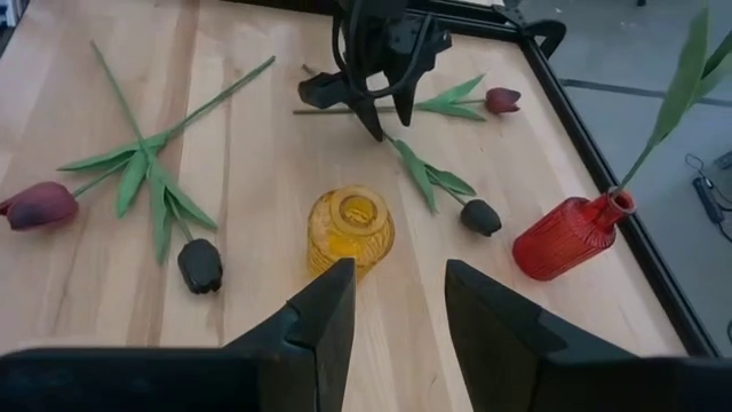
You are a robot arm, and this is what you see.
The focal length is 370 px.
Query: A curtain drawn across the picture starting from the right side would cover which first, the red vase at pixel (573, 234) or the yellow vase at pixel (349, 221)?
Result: The red vase
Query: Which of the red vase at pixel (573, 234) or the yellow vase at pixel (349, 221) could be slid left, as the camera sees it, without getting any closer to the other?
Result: The yellow vase
